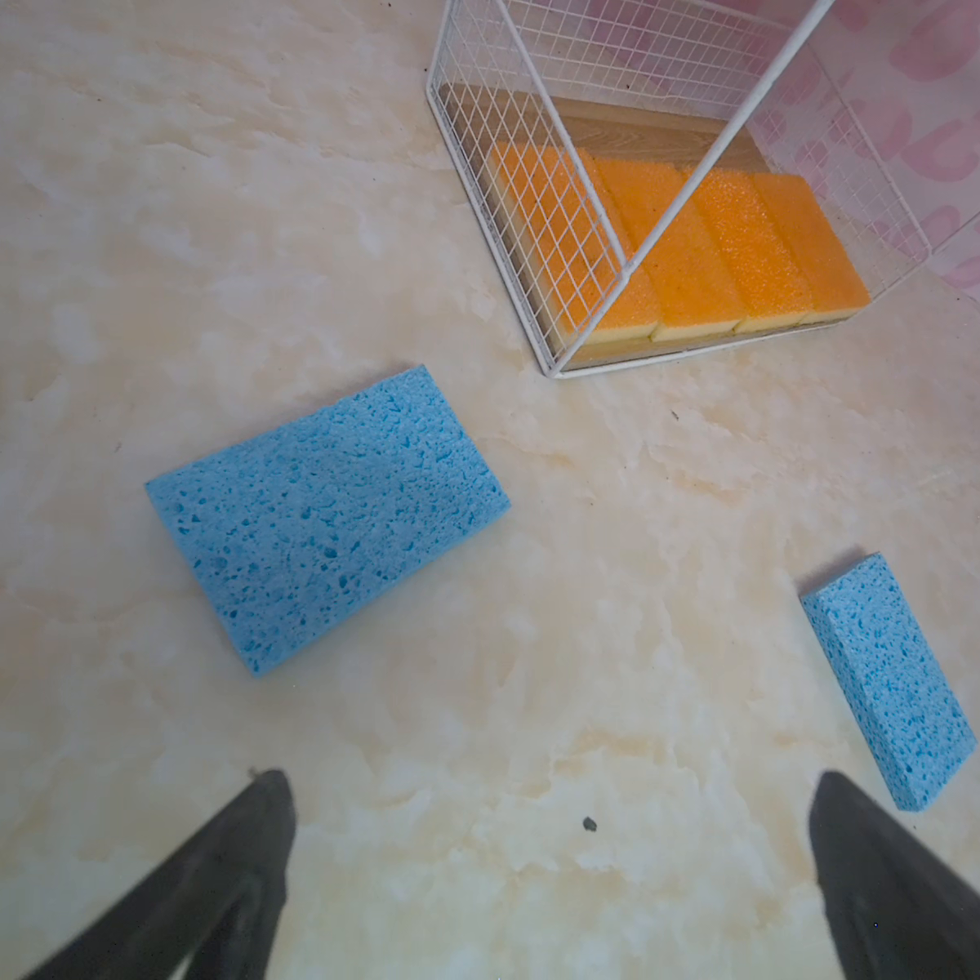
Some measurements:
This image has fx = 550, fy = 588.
- The blue sponge at column 314, row 512 stays put; if you carried the orange sponge at column 837, row 287 there, would you move it right or left across the image?
- left
- Which way in the image, up or down, should the robot move the blue sponge at column 314, row 512 to put it at the orange sponge at column 837, row 287?
- up
- Is the blue sponge at column 314, row 512 more than 16 centimetres in width? True or false?
- false
- Which way, closer to the camera or farther from it, must the orange sponge at column 837, row 287 be carried to arrive at the blue sponge at column 314, row 512?
- closer
